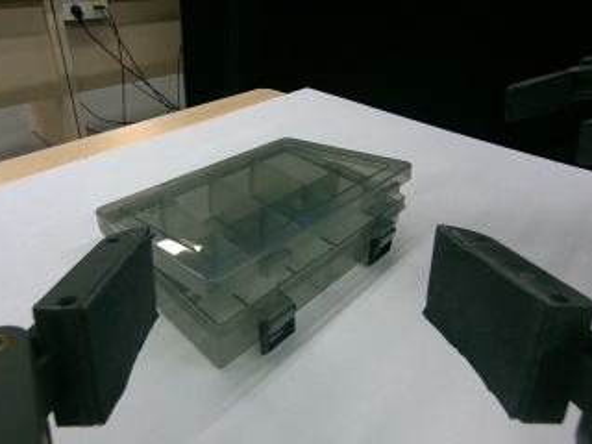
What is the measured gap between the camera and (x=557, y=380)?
0.238ft

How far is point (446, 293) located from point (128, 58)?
182.4cm

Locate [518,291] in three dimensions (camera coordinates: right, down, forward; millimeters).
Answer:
(39, 12, 74)

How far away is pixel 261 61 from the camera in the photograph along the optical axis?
1.362 meters

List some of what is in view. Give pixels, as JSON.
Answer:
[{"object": "box", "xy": [258, 230]}]

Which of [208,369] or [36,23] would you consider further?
[36,23]

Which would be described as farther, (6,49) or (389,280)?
(6,49)

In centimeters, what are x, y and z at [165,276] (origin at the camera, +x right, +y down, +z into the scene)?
(-7.7, 3.2, 22.9)

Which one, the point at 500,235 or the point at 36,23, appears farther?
the point at 36,23

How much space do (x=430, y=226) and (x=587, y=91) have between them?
14.9 centimetres

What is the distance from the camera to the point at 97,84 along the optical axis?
1.576 meters

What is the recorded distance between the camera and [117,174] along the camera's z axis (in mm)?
394

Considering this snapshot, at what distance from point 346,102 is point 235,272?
51.8 cm

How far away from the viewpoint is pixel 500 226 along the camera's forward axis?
387 mm

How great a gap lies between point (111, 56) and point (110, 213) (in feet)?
5.195

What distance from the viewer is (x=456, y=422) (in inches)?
8.62

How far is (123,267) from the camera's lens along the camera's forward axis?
7.5 cm

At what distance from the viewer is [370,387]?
0.230 m
